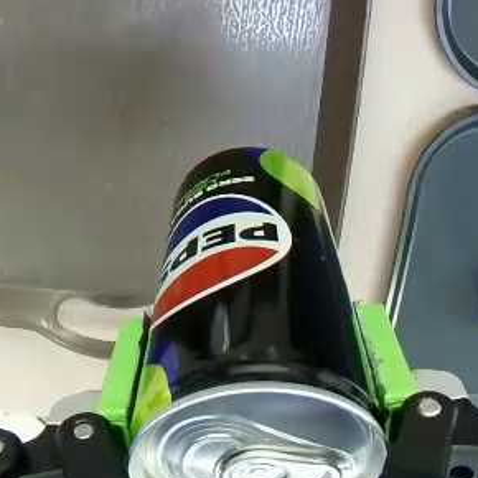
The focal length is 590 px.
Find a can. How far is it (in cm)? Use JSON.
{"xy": [257, 432], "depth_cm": 9.9}
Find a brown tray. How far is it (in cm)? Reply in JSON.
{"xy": [81, 58], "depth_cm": 35.3}
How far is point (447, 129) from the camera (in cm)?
37.4
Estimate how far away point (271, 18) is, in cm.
35.1
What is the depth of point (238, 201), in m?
0.150
